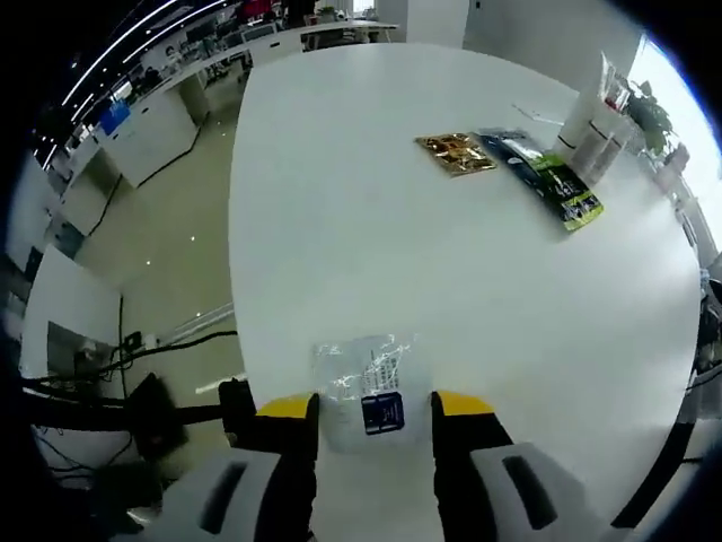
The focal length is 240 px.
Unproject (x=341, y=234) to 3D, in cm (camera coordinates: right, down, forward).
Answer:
(-2.1, -3.6, 16.2)

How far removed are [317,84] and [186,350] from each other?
121.1 centimetres

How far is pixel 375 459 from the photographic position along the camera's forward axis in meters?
0.11

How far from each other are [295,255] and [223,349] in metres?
1.01

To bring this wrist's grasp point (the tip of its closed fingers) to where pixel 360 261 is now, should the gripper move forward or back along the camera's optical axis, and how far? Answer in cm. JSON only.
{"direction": "forward", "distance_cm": 3.0}

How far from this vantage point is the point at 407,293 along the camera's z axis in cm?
14.6

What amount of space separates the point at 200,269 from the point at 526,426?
1.36 m

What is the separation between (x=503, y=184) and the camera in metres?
0.18

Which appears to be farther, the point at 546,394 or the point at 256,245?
the point at 256,245

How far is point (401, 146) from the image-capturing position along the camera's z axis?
0.663 feet

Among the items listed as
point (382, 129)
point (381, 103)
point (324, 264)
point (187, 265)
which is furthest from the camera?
point (187, 265)

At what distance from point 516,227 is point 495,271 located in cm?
5.1

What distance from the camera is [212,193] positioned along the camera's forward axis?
3.952 ft

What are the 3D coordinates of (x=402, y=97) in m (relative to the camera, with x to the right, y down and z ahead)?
(0.042, -0.261, 0.252)

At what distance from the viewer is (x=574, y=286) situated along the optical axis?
0.477ft

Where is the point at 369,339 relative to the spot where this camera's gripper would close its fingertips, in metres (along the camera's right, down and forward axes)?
(0.001, -0.020, 0.011)

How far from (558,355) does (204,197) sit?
175.1cm

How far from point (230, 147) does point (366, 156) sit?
6.211 feet

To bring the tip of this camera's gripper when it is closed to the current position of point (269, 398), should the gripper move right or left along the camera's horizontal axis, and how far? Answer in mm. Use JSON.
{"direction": "left", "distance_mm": 59}

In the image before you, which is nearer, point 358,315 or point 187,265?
point 358,315

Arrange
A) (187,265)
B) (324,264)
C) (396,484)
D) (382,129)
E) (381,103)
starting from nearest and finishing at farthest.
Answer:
1. (396,484)
2. (324,264)
3. (382,129)
4. (381,103)
5. (187,265)

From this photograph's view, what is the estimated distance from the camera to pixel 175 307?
0.94 meters

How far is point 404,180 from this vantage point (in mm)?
183

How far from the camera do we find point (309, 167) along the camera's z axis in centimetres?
19.2

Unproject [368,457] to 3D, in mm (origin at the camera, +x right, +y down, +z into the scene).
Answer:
(-2, 95, 108)

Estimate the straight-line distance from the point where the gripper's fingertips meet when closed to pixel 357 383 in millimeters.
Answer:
7
